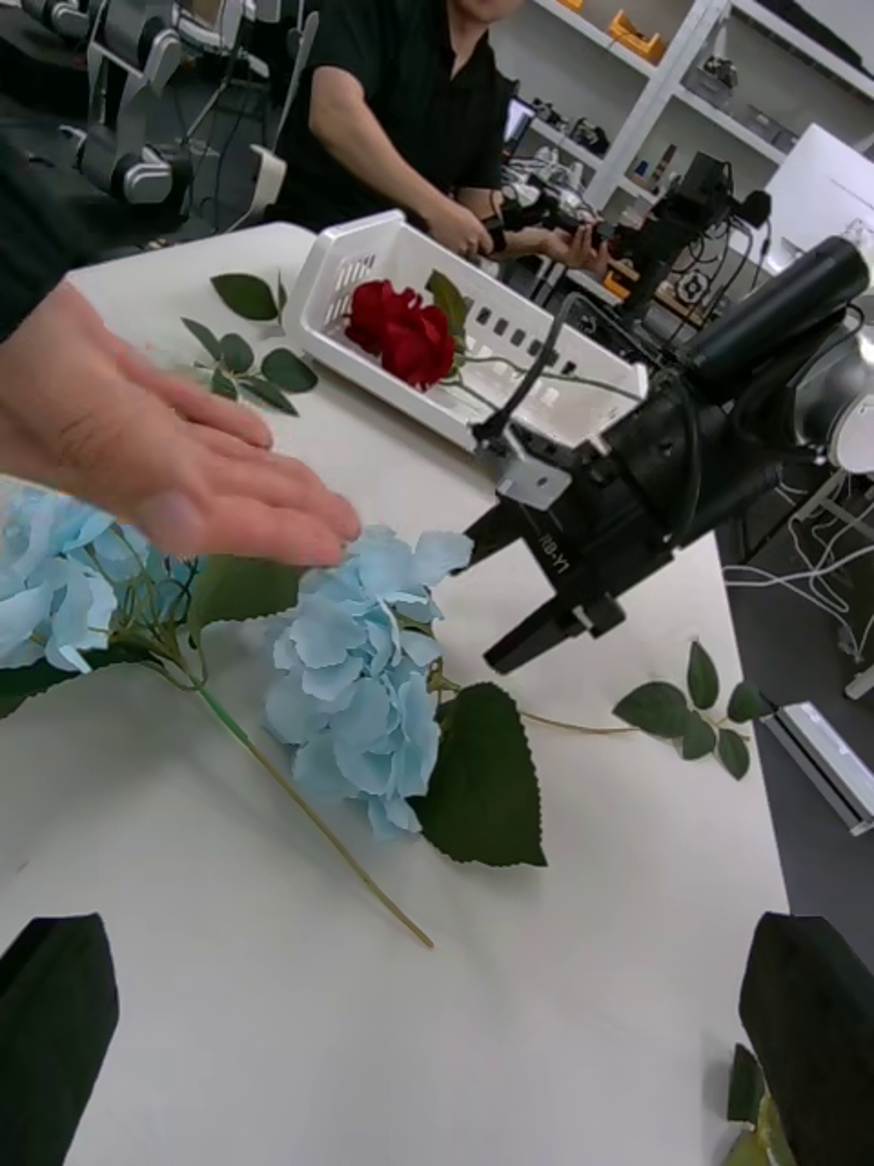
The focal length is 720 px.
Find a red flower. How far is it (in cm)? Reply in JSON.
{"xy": [410, 341], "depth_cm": 75.3}
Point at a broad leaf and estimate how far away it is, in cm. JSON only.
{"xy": [483, 784], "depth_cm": 35.7}
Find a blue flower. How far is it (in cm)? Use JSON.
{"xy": [354, 695], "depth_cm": 35.2}
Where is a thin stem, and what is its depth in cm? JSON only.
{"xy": [223, 715], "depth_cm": 36.7}
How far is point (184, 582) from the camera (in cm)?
39.1
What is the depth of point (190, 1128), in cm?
24.6
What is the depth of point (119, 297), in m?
0.642
